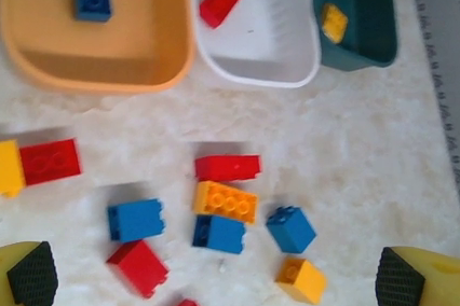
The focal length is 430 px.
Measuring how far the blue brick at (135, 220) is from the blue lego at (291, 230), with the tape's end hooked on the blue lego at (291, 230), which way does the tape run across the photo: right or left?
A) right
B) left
B) left

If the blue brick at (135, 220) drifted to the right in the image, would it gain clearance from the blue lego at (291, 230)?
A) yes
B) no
B) no

